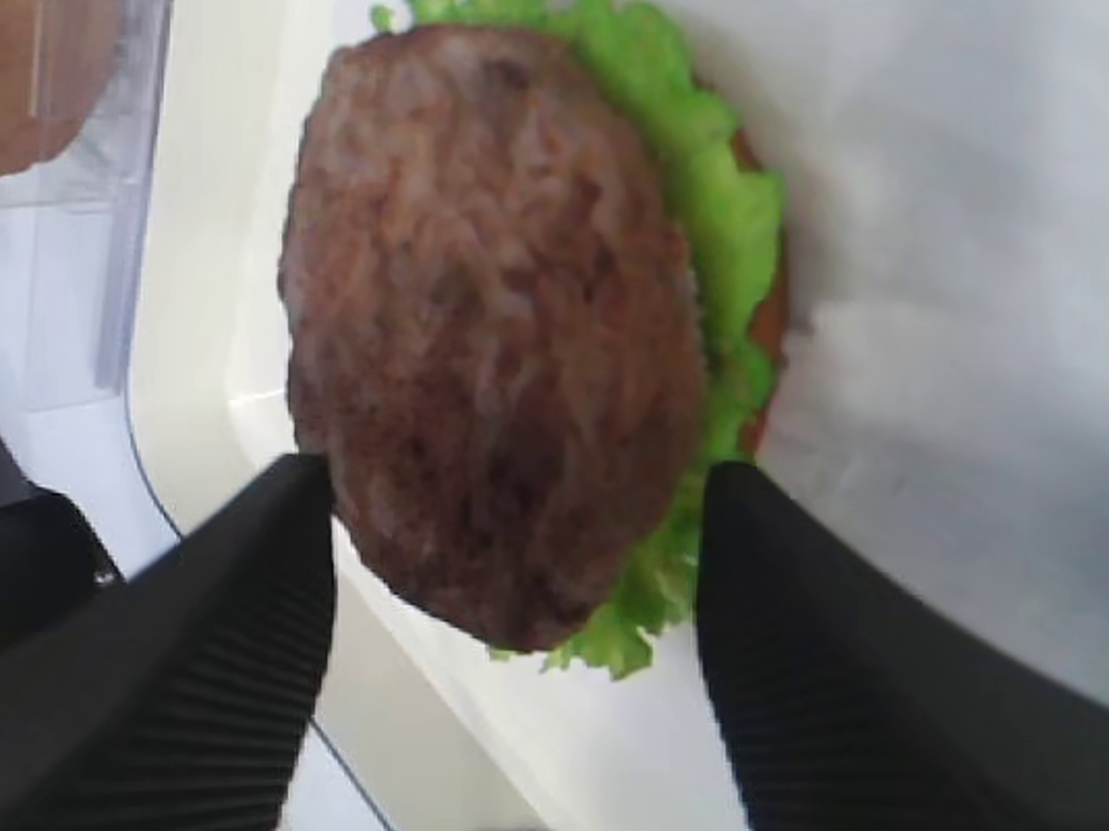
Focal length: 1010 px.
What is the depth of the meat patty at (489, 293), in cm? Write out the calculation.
Actual size ≈ 8.7 cm
Endpoints: (470, 28), (515, 648)
Size in pixels = √((515 − 470)² + (648 − 28)²) = 622 px
Distance = focal length × actual size / size in pixels = 1010 × 8.7 / 622 = 14.1 cm
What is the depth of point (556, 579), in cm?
13.7
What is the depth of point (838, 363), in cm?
15.1
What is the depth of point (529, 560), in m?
0.139
